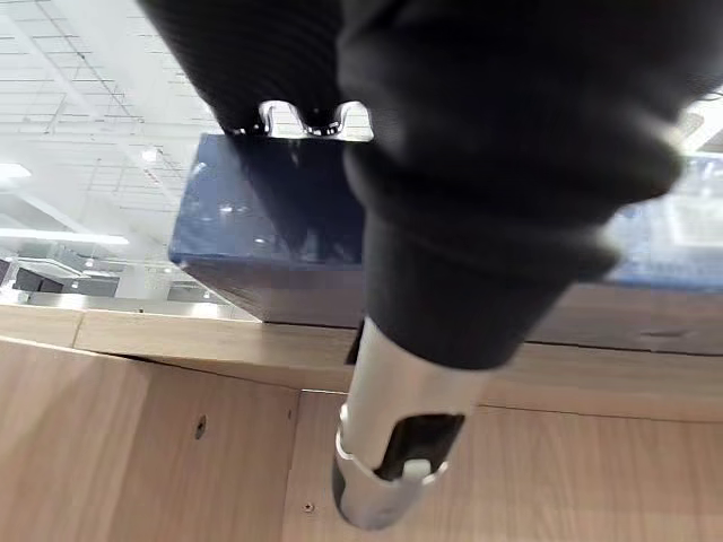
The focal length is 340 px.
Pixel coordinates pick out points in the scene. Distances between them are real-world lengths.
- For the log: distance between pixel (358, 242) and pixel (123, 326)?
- About 100 mm.
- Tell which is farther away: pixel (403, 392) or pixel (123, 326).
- Pixel (123, 326) is further.
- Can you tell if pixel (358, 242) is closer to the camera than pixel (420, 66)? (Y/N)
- N
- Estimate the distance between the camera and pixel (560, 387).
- Its depth is about 141 mm.
